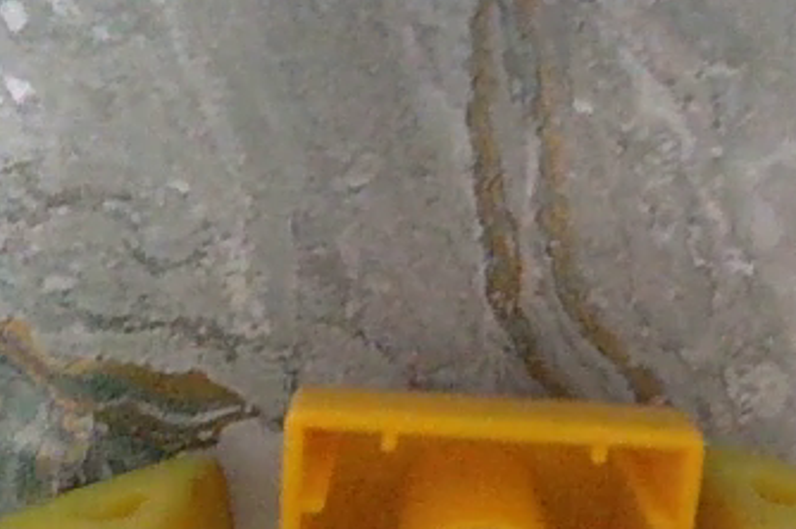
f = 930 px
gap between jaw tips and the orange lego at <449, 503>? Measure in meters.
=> Roughly 0.020 m
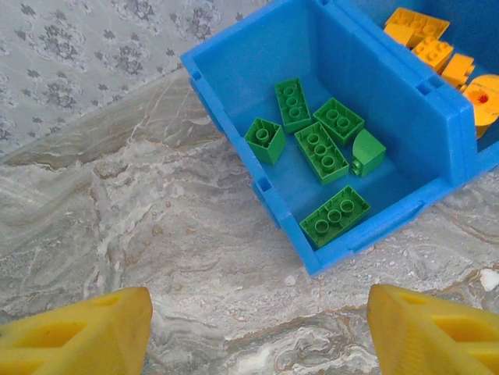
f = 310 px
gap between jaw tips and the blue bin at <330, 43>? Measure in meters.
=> Roughly 0.303 m
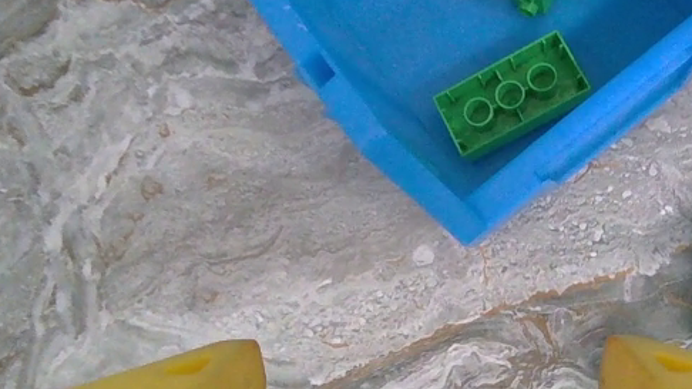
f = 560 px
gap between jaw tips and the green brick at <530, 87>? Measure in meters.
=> Roughly 0.175 m
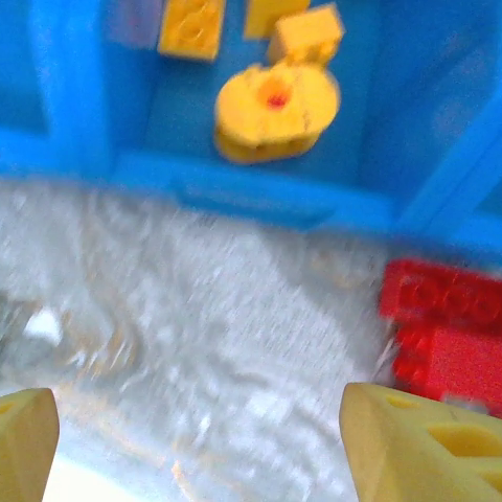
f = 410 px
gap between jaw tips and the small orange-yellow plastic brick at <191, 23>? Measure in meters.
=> Roughly 0.209 m
